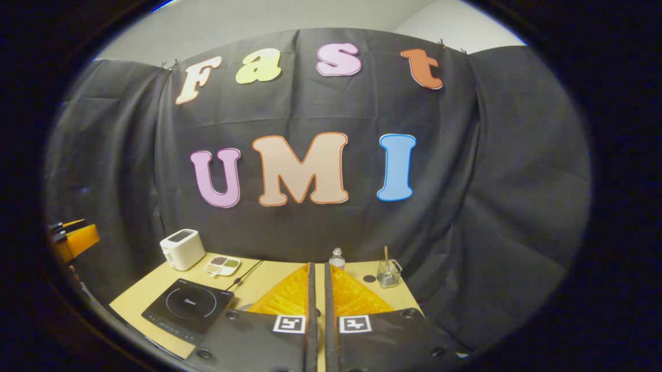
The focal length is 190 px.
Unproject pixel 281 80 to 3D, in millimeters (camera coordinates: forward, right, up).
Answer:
(662, -207, 527)

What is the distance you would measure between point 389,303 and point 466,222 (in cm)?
57.3

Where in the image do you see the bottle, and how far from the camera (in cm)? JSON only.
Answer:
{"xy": [337, 259], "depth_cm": 62.9}

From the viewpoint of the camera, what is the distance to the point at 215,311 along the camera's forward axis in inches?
14.21

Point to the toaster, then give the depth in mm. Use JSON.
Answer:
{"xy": [181, 248], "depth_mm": 572}

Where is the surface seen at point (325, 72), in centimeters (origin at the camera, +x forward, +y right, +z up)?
(66.7, -1.3, 57.1)

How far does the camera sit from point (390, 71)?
0.664 meters

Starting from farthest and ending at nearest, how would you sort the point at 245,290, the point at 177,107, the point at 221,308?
the point at 177,107, the point at 245,290, the point at 221,308

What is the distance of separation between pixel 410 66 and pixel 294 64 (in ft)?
1.831

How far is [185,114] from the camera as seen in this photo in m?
0.655

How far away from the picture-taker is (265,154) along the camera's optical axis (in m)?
0.714

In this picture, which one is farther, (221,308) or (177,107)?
(177,107)

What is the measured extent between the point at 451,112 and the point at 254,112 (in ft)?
3.025

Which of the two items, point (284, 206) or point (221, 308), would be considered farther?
point (284, 206)

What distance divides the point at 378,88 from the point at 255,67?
581 millimetres

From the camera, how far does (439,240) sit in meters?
0.805

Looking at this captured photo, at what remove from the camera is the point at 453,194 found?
760 millimetres

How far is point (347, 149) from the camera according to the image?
28.47 inches

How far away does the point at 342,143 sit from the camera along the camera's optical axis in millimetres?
717
